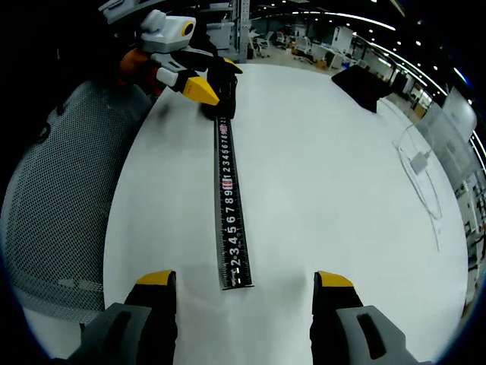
Can you estimate how wide the black tape measure actually is? Answer in inches.

1.0

Could you estimate how far the black tape measure is from the camera? Answer in inches.

4.8

